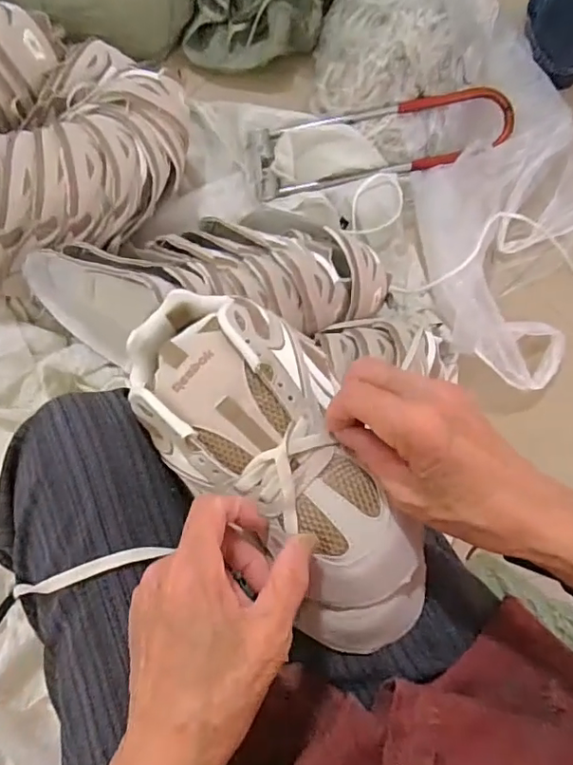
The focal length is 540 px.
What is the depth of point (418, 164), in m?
0.780
